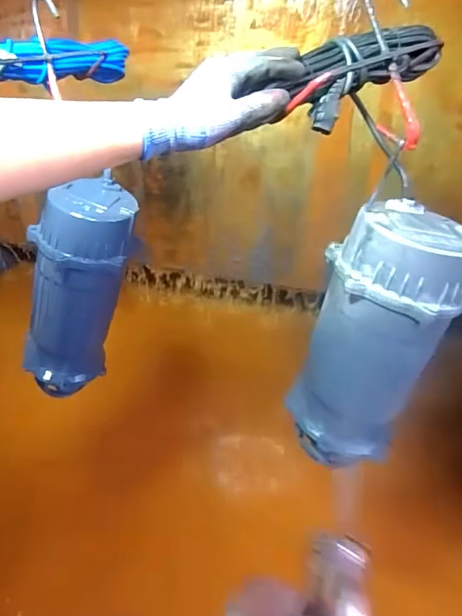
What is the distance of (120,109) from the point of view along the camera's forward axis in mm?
433

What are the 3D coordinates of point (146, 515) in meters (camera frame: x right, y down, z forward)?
(-0.213, 0.467, 1.234)

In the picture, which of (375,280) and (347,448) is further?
(347,448)

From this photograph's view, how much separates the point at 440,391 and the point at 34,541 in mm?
1138

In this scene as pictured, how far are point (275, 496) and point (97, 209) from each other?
876mm

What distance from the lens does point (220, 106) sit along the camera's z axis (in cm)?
45.0

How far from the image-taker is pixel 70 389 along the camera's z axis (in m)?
0.799

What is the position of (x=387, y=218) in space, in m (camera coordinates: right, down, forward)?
(0.180, -0.112, 0.597)

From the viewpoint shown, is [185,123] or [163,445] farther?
[163,445]

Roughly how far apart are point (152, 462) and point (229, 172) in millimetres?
817

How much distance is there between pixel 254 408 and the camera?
4.588ft

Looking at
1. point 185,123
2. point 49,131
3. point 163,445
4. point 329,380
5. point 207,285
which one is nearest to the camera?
point 49,131

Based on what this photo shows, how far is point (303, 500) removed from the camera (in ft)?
4.129

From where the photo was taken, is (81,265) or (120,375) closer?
(81,265)

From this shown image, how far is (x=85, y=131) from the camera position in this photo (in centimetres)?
40.9

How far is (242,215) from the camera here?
4.837 feet

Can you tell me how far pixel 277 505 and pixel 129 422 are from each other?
0.417 meters

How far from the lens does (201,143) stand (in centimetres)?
46.7

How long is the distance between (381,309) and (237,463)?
2.695 feet

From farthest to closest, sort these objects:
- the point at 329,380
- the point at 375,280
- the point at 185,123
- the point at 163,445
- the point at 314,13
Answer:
the point at 163,445 → the point at 314,13 → the point at 329,380 → the point at 375,280 → the point at 185,123

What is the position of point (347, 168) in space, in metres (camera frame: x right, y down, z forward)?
(0.303, -0.383, 1.306)

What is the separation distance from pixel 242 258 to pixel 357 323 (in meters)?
0.966

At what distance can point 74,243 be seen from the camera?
0.643 meters
